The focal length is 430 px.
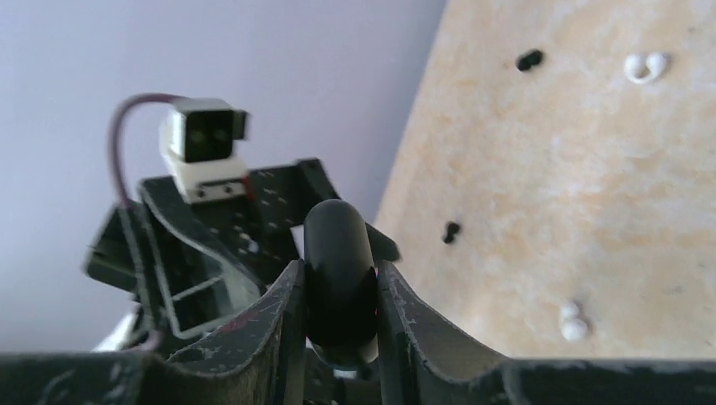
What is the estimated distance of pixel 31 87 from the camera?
0.635m

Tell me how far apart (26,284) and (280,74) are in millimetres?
535

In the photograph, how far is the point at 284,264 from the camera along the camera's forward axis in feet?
1.045

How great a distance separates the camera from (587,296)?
31.3cm

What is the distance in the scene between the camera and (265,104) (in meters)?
0.723

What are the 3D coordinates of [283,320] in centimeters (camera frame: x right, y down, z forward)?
(-1.6, 2.5, 9.3)

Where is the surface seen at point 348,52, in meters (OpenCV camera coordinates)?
(-0.016, -0.254, 0.738)

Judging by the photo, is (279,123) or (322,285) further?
(279,123)

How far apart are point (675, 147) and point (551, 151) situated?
0.114 m

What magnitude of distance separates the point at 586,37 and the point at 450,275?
272 millimetres

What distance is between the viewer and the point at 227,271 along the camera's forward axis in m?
0.227

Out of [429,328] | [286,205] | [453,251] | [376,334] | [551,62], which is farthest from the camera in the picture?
[453,251]

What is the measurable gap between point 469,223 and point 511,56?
0.196 meters

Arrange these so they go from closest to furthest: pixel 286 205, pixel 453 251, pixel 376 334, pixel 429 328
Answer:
pixel 429 328
pixel 376 334
pixel 286 205
pixel 453 251

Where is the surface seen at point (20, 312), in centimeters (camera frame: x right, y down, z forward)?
(-55.3, 18.0, 69.6)

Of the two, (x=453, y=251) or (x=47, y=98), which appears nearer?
(x=453, y=251)

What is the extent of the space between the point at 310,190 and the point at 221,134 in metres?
0.077

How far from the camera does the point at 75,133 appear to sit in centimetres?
66.1

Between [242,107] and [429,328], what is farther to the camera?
[242,107]

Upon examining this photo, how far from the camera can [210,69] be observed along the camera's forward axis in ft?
2.264

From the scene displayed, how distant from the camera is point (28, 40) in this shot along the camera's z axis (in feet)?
2.043

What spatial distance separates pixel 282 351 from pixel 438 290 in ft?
1.453

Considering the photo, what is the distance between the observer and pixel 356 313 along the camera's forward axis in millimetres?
131
